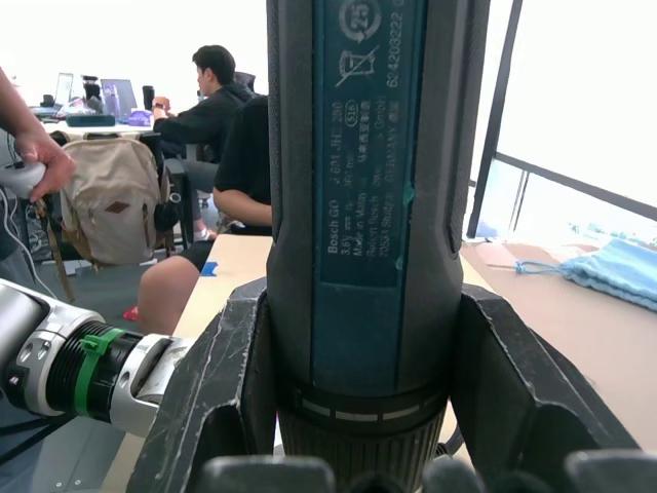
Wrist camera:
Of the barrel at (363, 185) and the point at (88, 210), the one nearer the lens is the barrel at (363, 185).
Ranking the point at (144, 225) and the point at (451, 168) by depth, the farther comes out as the point at (144, 225).
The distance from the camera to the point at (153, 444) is 2.1 in.
